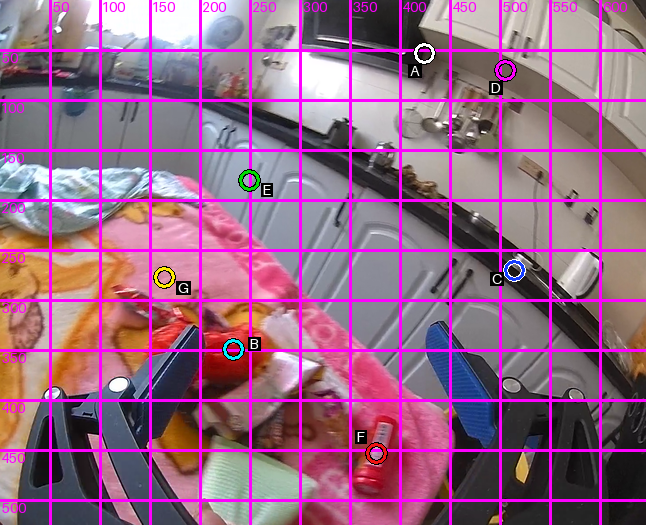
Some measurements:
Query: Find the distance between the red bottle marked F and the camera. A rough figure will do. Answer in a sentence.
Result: The red bottle marked F is at a depth of 0.21 m.
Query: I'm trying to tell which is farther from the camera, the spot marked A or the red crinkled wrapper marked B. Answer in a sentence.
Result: Ranking the spot marked A and the red crinkled wrapper marked B by depth, the farther comes out as the spot marked A.
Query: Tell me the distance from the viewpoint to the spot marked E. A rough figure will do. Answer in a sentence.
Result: The spot marked E is at a depth of 1.15 m.
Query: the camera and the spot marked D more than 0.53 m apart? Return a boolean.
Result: True
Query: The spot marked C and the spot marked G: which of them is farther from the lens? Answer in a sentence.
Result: Of the spot marked C and the spot marked G, the one with the larger depth is the spot marked C.
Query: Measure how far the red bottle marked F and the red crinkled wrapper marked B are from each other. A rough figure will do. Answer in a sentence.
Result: The straight-line distance between the red bottle marked F and the red crinkled wrapper marked B is 0.17 m.
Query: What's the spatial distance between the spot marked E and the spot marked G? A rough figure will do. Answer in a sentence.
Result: In the real scene, the spot marked E and the spot marked G are separated by 0.93 m, point to point.
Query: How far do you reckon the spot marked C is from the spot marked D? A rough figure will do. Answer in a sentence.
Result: The spot marked C and the spot marked D sit about 0.92 m from each other.
